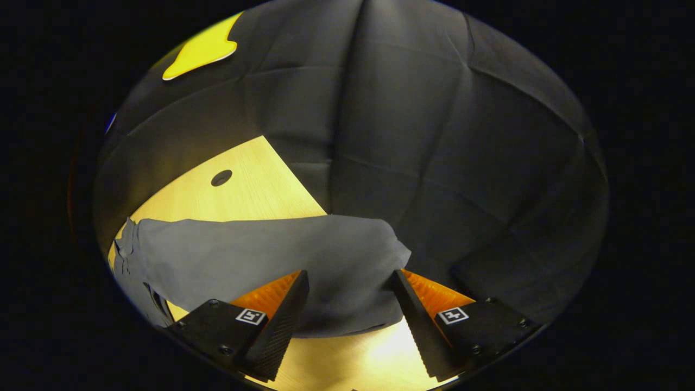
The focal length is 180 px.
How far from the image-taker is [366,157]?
1.402 feet

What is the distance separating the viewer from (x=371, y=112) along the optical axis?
35.8 cm

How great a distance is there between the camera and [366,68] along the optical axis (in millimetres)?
273

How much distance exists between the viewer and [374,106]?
34.8cm

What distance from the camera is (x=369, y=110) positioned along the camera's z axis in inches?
14.02

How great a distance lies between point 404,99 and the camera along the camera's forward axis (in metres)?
0.328

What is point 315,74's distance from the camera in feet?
0.881

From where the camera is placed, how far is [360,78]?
0.970ft
